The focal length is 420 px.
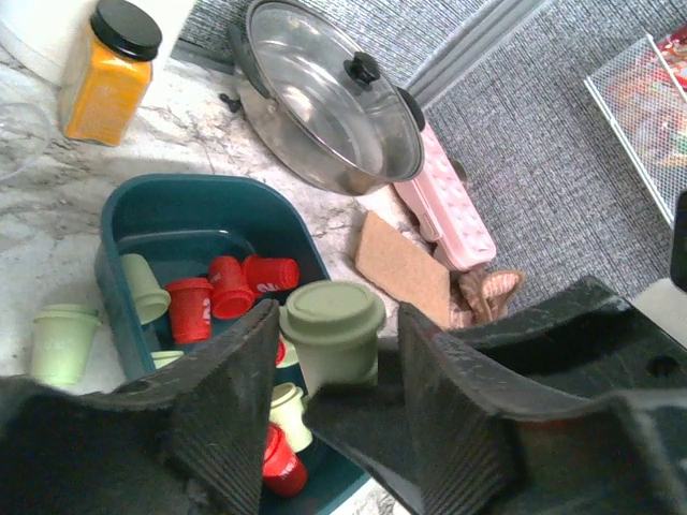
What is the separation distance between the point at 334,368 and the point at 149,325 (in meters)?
0.207

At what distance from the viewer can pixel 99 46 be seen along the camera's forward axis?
0.276 metres

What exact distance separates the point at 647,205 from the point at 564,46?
10.35 inches

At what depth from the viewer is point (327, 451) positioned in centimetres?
33.4

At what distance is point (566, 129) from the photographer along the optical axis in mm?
627

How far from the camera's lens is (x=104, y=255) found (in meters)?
0.247

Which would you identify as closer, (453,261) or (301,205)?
(301,205)

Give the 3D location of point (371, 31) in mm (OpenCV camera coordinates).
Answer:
(43, -342, 628)

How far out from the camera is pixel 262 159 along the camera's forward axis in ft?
1.547

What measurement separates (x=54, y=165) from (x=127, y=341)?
15.9cm

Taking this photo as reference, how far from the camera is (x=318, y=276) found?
0.355 metres

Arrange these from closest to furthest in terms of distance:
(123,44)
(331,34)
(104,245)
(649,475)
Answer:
(649,475) < (104,245) < (123,44) < (331,34)

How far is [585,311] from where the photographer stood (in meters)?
0.159

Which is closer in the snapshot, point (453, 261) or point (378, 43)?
point (453, 261)

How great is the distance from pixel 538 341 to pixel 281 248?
25.3 cm

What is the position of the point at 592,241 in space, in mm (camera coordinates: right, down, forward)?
(367, -25, 615)

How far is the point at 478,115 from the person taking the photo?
2.333 ft
